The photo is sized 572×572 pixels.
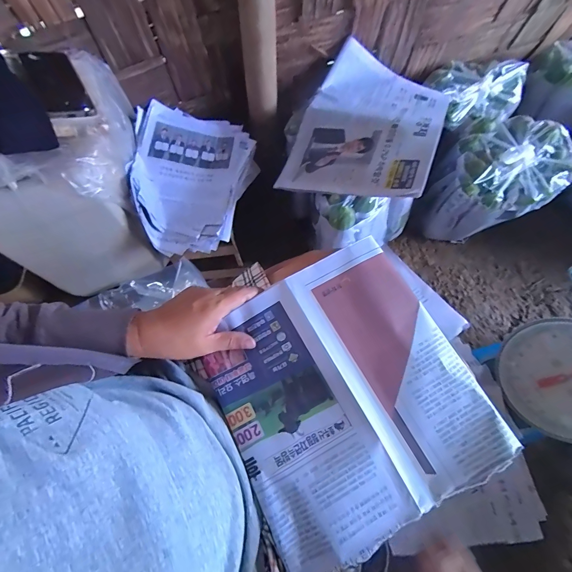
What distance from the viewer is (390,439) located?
0.331 metres

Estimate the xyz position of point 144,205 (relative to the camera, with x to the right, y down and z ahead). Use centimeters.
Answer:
(-26.1, -14.8, 59.2)

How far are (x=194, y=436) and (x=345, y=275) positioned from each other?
0.769ft

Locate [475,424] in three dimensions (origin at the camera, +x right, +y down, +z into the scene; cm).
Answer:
(19.6, 14.4, 33.3)

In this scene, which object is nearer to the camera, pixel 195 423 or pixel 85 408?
pixel 85 408

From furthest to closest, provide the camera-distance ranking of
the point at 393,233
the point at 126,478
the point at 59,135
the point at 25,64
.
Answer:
the point at 393,233, the point at 25,64, the point at 59,135, the point at 126,478

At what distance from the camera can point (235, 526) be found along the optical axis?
0.941 feet

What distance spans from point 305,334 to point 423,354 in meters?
0.131

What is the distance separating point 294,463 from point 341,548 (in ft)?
0.274

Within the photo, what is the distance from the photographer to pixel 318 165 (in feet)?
2.037

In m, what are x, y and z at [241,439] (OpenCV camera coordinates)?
(-0.046, 0.159, 0.334)

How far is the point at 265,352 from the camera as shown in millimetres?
370

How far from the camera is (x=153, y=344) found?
1.075 ft

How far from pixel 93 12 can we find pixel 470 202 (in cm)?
78.0

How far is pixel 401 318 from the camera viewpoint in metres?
0.364

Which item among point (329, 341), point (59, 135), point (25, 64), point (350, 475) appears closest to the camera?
point (350, 475)

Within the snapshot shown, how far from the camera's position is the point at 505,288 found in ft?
2.571

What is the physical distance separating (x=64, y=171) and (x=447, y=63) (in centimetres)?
87.9

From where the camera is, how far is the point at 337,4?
0.619m

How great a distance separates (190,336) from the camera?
1.102 ft

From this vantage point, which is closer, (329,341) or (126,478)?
(126,478)

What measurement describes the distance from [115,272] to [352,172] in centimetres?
53.9

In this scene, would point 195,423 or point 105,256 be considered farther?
point 105,256
